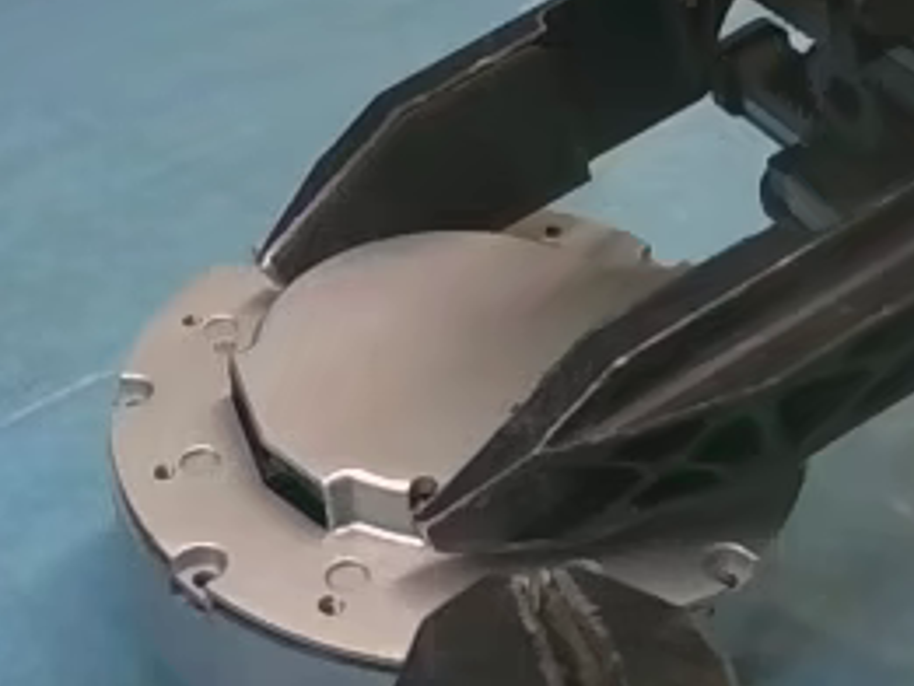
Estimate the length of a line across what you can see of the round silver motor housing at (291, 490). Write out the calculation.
Actual span ≈ 7.4 cm
Opposite edges: (179, 673), (452, 232)
Apparent span = sqrt((452 - 179)^2 + (673 - 232)^2) = 519 px
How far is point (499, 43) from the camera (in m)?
0.195
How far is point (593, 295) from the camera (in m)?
0.187
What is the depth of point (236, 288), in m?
0.204
